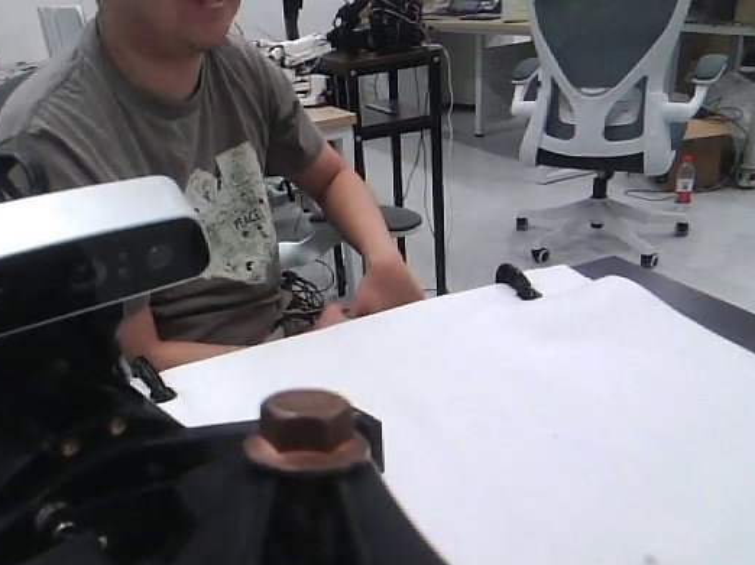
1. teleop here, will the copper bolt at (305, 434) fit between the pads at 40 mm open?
Yes
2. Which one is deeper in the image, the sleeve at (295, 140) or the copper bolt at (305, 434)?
The sleeve
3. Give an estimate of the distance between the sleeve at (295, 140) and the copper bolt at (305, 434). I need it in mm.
874 mm
